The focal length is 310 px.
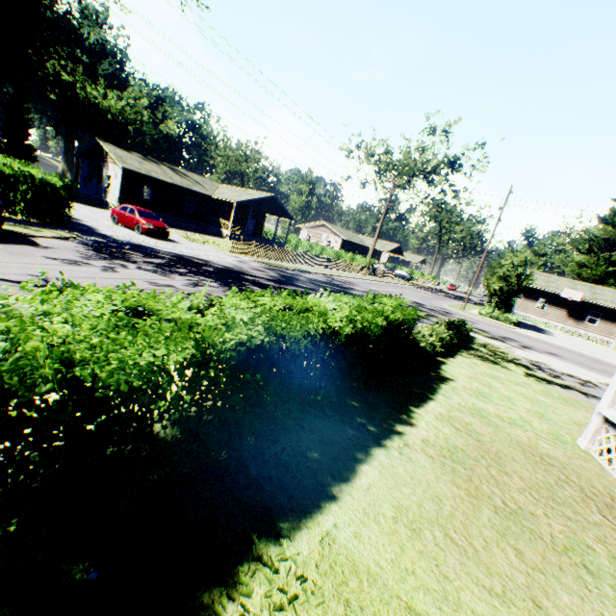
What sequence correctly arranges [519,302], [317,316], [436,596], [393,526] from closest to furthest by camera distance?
[436,596], [393,526], [317,316], [519,302]

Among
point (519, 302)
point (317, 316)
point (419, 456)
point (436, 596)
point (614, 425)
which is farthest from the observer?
point (519, 302)

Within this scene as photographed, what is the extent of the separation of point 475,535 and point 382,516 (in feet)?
3.78

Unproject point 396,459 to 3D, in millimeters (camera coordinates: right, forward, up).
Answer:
(1303, 4559, -2244)

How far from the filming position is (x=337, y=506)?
136 inches

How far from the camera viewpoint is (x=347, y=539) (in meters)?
3.09

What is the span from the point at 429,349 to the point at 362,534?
738 centimetres

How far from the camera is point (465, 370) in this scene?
403 inches

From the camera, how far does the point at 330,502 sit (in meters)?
3.47

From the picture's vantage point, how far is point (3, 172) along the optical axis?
508 inches

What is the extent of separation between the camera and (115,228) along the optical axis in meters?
20.2

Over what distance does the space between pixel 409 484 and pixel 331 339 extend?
2.83 metres

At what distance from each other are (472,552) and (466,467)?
1.69 m

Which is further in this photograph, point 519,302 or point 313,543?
point 519,302

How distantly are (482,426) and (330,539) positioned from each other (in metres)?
4.82

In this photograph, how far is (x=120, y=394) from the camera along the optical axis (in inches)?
88.3

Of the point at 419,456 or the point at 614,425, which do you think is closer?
the point at 419,456

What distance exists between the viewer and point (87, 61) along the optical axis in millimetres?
60500

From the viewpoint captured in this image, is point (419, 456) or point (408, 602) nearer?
point (408, 602)

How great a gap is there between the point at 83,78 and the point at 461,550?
7791cm

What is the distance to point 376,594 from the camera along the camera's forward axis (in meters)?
2.66

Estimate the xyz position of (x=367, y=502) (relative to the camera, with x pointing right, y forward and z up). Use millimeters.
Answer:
(694, 3613, -2287)

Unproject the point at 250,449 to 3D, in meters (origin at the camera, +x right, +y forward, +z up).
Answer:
(-0.73, 3.95, -1.81)
